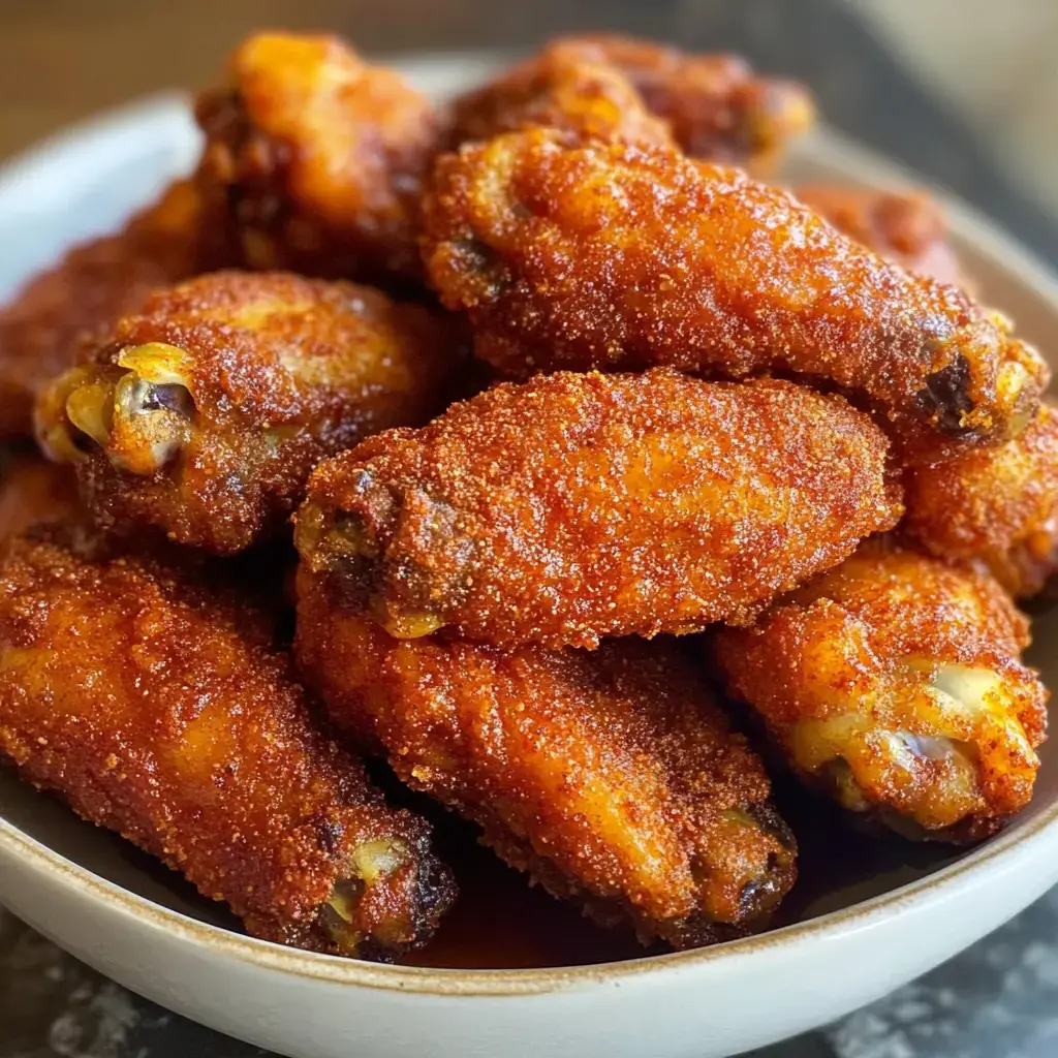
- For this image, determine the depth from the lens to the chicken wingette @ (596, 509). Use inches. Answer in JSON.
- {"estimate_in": 9.9}
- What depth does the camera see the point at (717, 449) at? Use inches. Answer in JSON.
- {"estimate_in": 10.0}
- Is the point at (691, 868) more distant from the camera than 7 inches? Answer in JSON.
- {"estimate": true}
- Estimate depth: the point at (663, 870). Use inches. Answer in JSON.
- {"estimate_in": 9.9}
